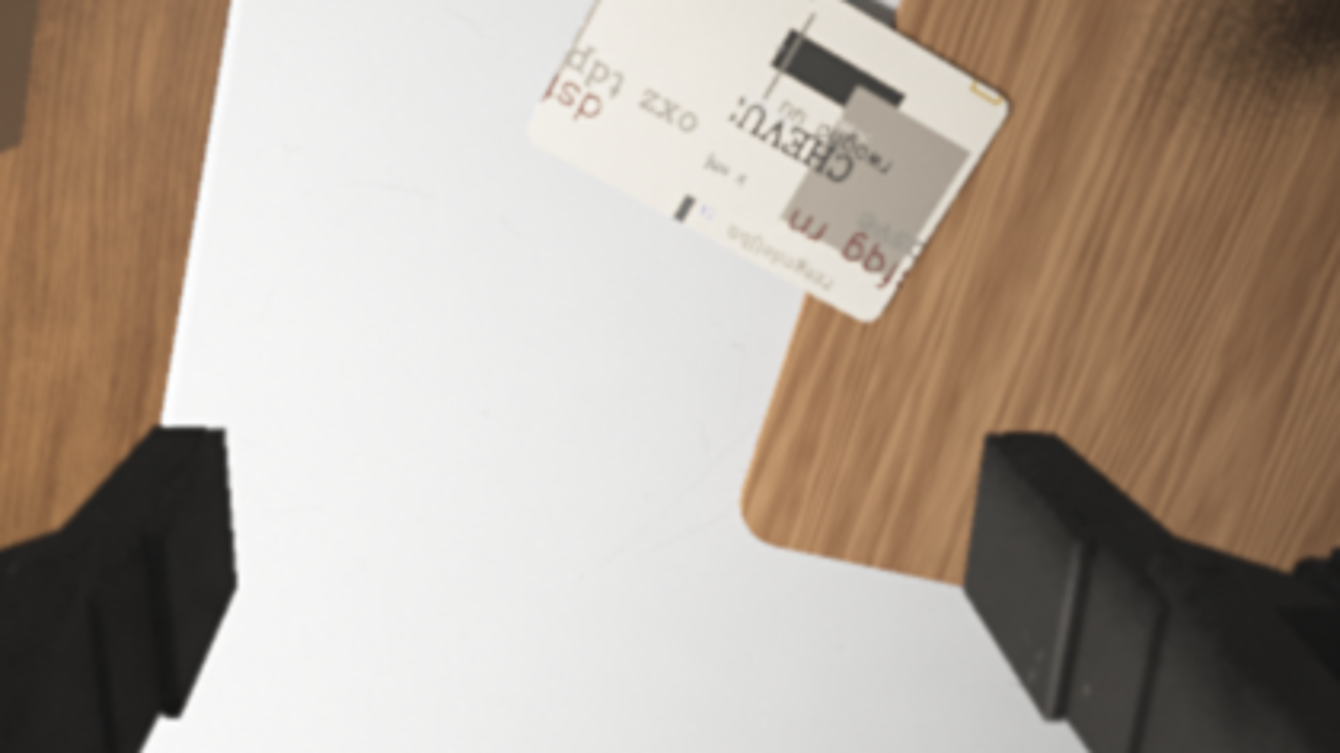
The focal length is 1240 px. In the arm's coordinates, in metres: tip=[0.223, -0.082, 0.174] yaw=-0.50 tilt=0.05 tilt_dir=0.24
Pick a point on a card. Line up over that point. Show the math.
Card: at (764, 113)
Going straight down, the gripper lands at: (553, 283)
Gap right in the picture ≈ 0.042 m
Gap up in the picture ≈ 0.036 m
Picture right, in the arm's axes = (cos(yaw), sin(yaw)) = (cos(-0.50), sin(-0.50)) = (0.878, -0.479)
Picture up, in the arm's axes = (-sin(yaw), cos(yaw)) = (0.479, 0.878)
Move = gap right · picture right + gap up · picture up = 0.042 · (0.878, -0.479) + 0.036 · (0.479, 0.878) = (0.054, 0.011) m
Target = tip + move = (0.223, -0.082) + (0.054, 0.011) = (0.277, -0.071) m
Distance to move = √(0.054² + 0.011²) = 0.055 m
Lined up already (within 0.02 m)? 0.055 ≥ 0.02, so no
